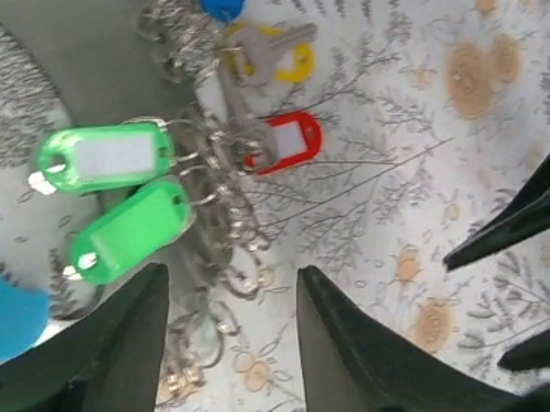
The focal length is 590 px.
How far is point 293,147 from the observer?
0.265 m

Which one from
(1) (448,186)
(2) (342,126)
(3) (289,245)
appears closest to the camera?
(3) (289,245)

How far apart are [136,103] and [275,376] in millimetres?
130

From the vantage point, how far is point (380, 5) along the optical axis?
304 millimetres

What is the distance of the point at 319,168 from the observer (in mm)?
276

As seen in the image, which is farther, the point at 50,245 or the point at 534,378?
the point at 534,378

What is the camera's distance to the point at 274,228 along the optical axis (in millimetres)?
260

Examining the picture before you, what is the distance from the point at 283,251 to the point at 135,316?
153 millimetres

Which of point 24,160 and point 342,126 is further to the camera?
point 342,126

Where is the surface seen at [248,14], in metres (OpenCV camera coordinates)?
(-0.012, -0.083, 0.254)

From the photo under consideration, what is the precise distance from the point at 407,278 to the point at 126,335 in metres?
0.228

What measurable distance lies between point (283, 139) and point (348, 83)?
5.2cm

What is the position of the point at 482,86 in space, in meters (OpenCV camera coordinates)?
(0.123, -0.071, 0.355)

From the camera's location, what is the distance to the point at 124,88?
21.9 cm

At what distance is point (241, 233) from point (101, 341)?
156 millimetres

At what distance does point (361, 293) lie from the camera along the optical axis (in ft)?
0.951

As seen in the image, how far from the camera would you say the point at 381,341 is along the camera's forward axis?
97 millimetres

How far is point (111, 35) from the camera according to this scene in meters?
0.216

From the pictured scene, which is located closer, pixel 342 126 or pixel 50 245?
pixel 50 245

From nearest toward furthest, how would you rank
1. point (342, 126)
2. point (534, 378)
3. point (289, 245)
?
1. point (289, 245)
2. point (342, 126)
3. point (534, 378)

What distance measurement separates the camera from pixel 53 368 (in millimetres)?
82

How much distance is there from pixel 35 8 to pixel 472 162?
250mm

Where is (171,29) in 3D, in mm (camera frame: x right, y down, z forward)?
(-41, -70, 232)
